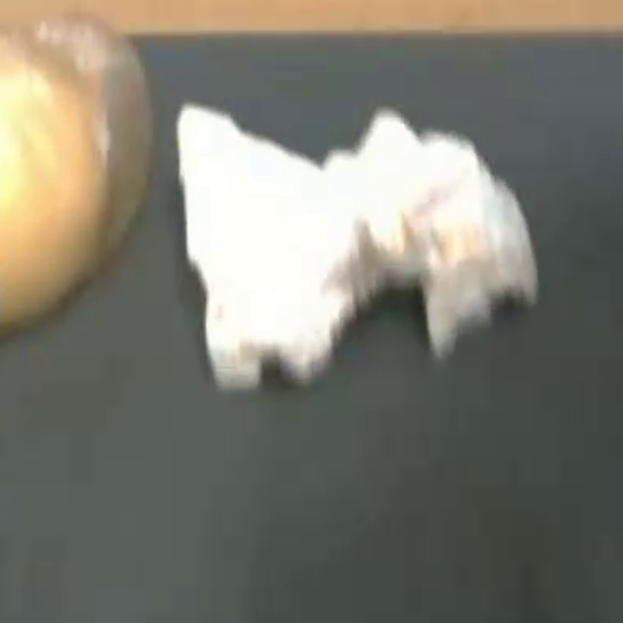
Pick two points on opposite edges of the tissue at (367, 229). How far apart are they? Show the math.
Physical span ≈ 9.6 cm
Edges: (185, 249), (523, 212)
Span in pixels = √((523 − 185)² + (249 − 212)²) = 340 px
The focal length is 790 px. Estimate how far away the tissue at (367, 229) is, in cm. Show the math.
Distance = focal length × physical span ÷ span in pixels = 790 × 9.6 ÷ 340 = 22.3 cm
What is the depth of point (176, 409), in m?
0.223
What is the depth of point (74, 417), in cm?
22.4
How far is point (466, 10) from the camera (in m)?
0.348
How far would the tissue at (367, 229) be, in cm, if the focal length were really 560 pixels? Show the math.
Distance = focal length × physical span ÷ span in pixels = 560 × 9.6 ÷ 340 = 15.8 cm
